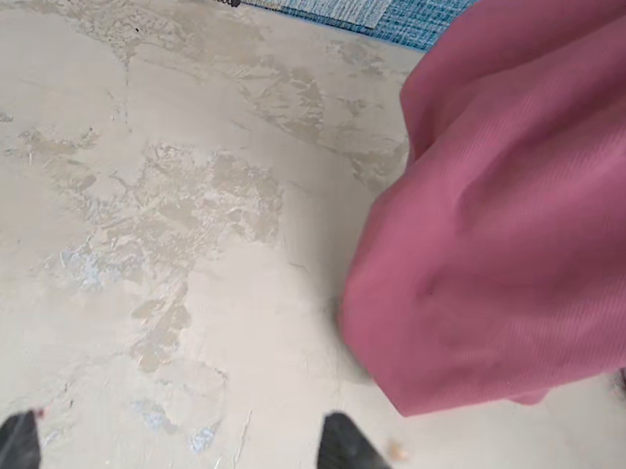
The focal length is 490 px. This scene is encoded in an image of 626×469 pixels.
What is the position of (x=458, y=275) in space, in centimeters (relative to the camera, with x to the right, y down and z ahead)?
(8.8, 2.1, 36.3)

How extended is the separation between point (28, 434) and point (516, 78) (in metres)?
0.288

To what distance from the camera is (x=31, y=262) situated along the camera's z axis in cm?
36.0

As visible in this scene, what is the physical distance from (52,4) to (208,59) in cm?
18.3

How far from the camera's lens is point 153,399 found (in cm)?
37.0

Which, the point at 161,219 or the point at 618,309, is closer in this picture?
the point at 618,309

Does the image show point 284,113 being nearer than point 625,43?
No

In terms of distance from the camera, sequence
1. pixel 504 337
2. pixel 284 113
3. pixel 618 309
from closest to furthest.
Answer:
pixel 618 309 < pixel 504 337 < pixel 284 113

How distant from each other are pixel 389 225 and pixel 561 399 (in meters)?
0.285

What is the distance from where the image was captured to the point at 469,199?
33.4cm

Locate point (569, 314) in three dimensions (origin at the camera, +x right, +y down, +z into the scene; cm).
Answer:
(12.9, 3.6, 31.7)

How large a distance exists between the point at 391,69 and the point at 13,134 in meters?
0.459

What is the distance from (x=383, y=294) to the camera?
0.399m

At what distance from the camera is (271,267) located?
18.09 inches

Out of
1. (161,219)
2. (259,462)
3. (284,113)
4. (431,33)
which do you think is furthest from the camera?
(431,33)

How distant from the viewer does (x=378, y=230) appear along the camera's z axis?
365mm

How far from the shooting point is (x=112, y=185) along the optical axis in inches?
16.40

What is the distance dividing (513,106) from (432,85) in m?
0.066

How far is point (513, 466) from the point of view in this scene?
1.613 feet

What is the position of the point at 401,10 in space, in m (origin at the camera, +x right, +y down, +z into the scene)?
(0.112, -0.277, 0.668)

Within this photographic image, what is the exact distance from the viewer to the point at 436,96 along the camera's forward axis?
349mm

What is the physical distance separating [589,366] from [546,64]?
0.494 feet

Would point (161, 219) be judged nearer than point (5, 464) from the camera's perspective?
No
